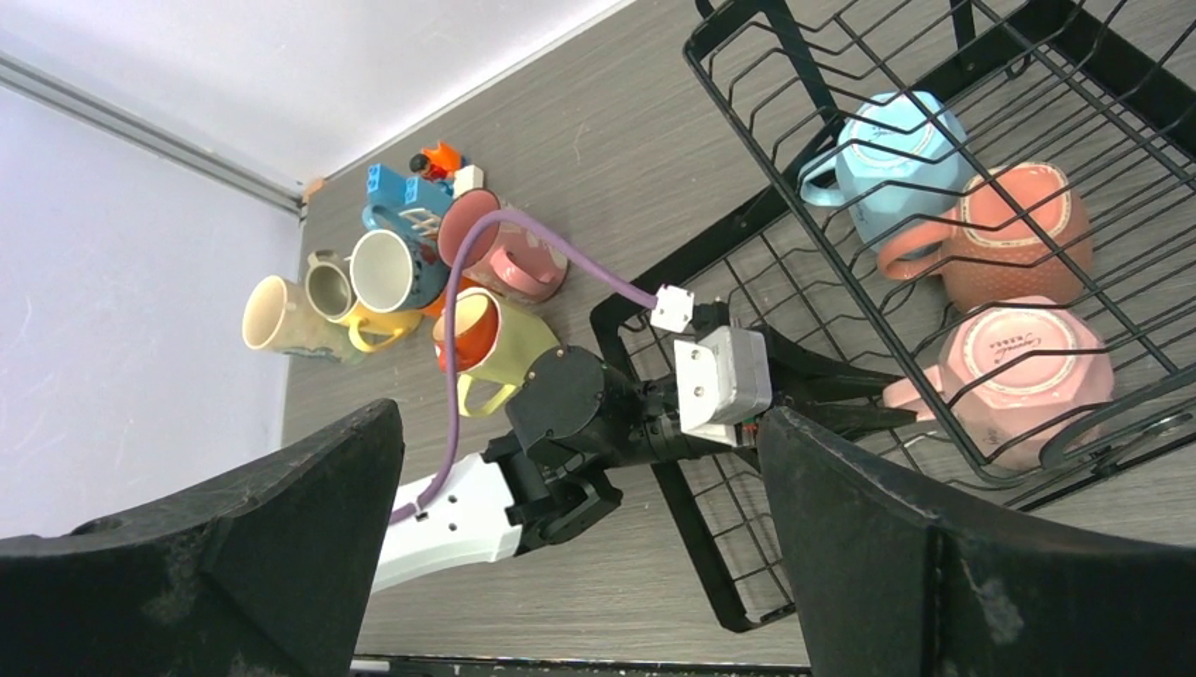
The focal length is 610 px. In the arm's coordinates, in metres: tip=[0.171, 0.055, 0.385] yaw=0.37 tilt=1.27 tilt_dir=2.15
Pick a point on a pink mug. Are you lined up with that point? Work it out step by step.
Pink mug: at (1052, 384)
Spot straight below the gripper: (866, 509)
Gap right in the picture: about 0.116 m
Gap up in the picture: about 0.047 m
Picture right, in the arm's axes = (cos(yaw), sin(yaw)) = (cos(0.37), sin(0.37)) = (0.932, 0.362)
Picture up, in the arm's axes = (-sin(yaw), cos(yaw)) = (-0.362, 0.932)
Move = gap right * picture right + gap up * picture up = 0.116 * (0.932, 0.362) + 0.047 * (-0.362, 0.932) = (0.091, 0.086) m
New position = tip + move = (0.171, 0.055) + (0.091, 0.086) = (0.262, 0.141) m
Length of the move = sqrt(0.091^2 + 0.086^2) = 0.125 m
Lined up (within 0.02 m)? 0.125 >= 0.02, so no
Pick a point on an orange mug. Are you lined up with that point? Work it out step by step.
Orange mug: at (982, 282)
Spot straight below the gripper: (866, 509)
Gap right in the picture: about 0.098 m
Gap up in the picture: about 0.121 m
Picture right, in the arm's axes = (cos(yaw), sin(yaw)) = (cos(0.37), sin(0.37)) = (0.932, 0.362)
Picture up, in the arm's axes = (-sin(yaw), cos(yaw)) = (-0.362, 0.932)
Move = gap right * picture right + gap up * picture up = 0.098 * (0.932, 0.362) + 0.121 * (-0.362, 0.932) = (0.048, 0.148) m
New position = tip + move = (0.171, 0.055) + (0.048, 0.148) = (0.219, 0.203) m
Length of the move = sqrt(0.048^2 + 0.148^2) = 0.156 m
Lined up (within 0.02 m)? 0.156 >= 0.02, so no
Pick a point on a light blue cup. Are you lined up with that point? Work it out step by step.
Light blue cup: at (865, 165)
Spot straight below the gripper: (866, 509)
Gap right in the picture: about 0.051 m
Gap up in the picture: about 0.195 m
Picture right, in the arm's axes = (cos(yaw), sin(yaw)) = (cos(0.37), sin(0.37)) = (0.932, 0.362)
Picture up, in the arm's axes = (-sin(yaw), cos(yaw)) = (-0.362, 0.932)
Move = gap right * picture right + gap up * picture up = 0.051 * (0.932, 0.362) + 0.195 * (-0.362, 0.932) = (-0.023, 0.200) m
New position = tip + move = (0.171, 0.055) + (-0.023, 0.200) = (0.148, 0.255) m
Length of the move = sqrt((-0.023)^2 + 0.200^2) = 0.201 m
Lined up (within 0.02 m)? 0.201 >= 0.02, so no
